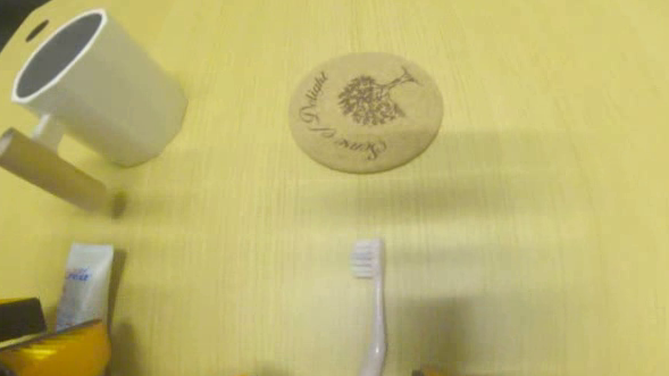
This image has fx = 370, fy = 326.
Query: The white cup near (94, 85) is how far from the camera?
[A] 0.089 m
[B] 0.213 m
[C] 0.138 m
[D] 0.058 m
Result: C
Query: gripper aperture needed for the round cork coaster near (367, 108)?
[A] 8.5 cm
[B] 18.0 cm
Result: A
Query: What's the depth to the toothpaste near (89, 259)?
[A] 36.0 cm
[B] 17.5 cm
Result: B
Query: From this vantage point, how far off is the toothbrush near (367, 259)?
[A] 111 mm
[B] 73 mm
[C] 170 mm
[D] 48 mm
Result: C
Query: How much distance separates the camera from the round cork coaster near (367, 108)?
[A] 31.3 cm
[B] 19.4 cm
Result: B
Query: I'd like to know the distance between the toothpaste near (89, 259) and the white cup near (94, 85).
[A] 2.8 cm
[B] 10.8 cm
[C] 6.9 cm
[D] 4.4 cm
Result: B
